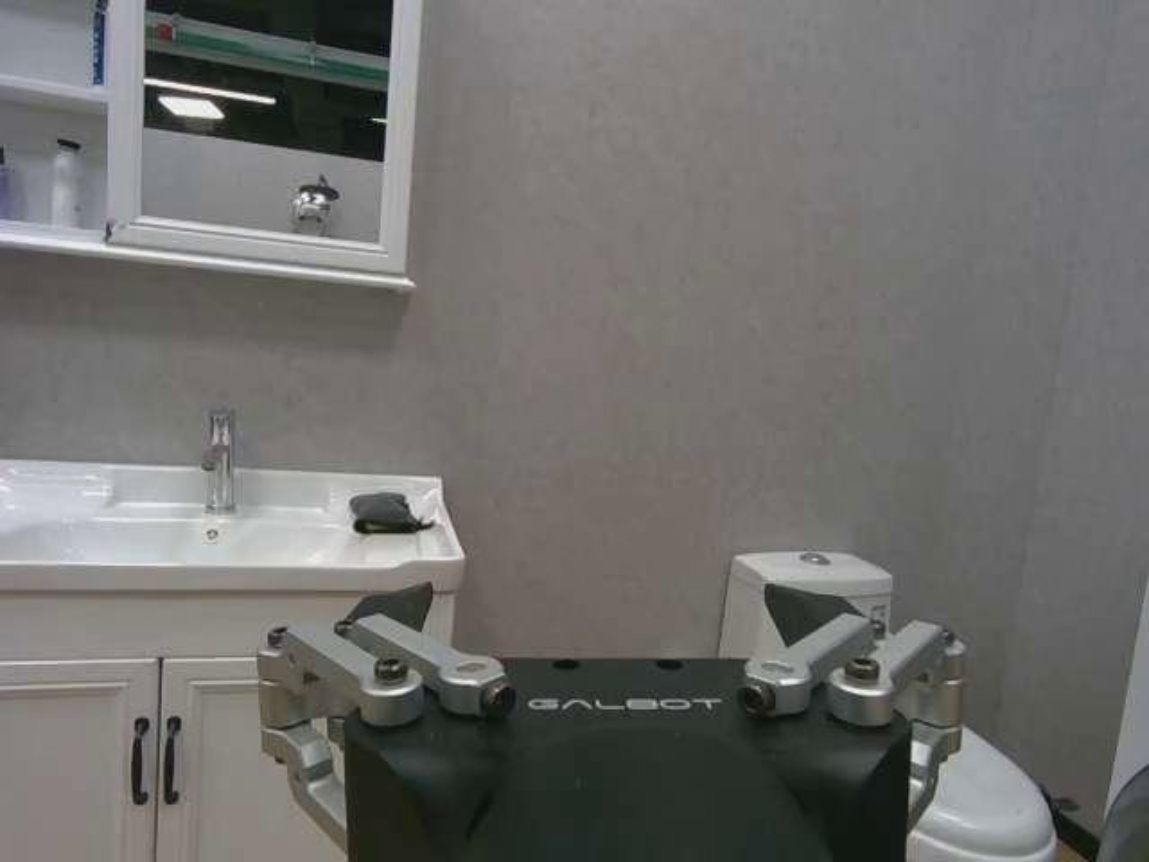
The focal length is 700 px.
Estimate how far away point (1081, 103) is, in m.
1.442
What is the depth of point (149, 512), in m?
1.165
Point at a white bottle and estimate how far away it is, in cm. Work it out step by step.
Position in the image: (65, 166)
Edge pixels: (64, 225), (67, 140)
Size in the image = sqrt((67 - 64)**2 + (225 - 140)**2) = 85 px
True size ~ 12.8 cm
Distance = focal length * true size / size in the image = 700 * 12.8 / 85 = 105.4 cm
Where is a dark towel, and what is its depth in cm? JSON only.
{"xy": [381, 512], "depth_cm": 116.4}
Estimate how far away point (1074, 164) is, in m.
1.461
